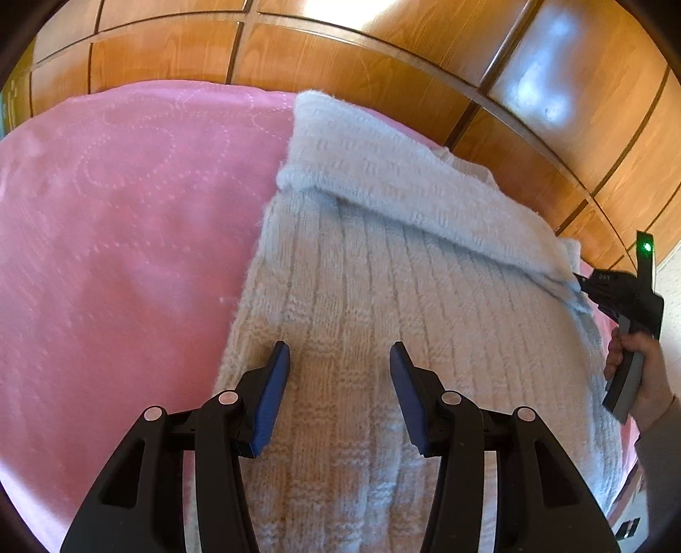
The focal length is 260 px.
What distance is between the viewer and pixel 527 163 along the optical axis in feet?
1.266

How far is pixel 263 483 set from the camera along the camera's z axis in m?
0.083

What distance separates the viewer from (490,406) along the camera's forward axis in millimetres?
135

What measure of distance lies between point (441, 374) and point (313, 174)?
5.95 inches

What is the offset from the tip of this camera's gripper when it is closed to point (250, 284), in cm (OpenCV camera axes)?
(-4.7, -3.4, 0.4)

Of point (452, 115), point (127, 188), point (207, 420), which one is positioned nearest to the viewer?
point (207, 420)

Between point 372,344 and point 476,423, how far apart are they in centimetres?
7.7

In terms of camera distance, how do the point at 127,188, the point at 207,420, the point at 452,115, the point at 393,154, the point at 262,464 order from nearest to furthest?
the point at 207,420
the point at 262,464
the point at 127,188
the point at 393,154
the point at 452,115

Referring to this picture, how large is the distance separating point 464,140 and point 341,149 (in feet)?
1.087

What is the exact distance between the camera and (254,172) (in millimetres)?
193

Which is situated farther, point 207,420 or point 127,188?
point 127,188

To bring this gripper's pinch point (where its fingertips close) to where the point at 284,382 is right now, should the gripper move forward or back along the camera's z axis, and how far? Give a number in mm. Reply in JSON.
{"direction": "back", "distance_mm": 27}

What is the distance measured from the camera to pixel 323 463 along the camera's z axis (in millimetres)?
96

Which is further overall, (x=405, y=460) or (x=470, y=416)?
(x=405, y=460)

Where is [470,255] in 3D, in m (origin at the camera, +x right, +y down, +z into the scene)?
(0.117, -0.025, 0.215)

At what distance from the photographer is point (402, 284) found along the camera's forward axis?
0.168 metres

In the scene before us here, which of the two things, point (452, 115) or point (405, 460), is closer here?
point (405, 460)

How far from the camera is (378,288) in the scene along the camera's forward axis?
16.0 centimetres

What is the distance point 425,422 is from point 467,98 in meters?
0.467

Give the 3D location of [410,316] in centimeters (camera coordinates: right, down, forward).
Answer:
(4.3, 2.0, 15.6)

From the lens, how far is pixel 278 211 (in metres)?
0.166

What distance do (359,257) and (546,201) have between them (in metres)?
0.557

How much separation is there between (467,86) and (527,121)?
135 mm

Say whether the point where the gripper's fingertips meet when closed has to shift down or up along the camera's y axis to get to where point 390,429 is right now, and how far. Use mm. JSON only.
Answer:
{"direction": "down", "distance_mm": 37}

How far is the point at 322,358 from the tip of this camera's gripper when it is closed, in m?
0.010

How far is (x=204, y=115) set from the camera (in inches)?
8.96

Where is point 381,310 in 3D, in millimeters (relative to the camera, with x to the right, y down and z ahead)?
(24, 16, 151)
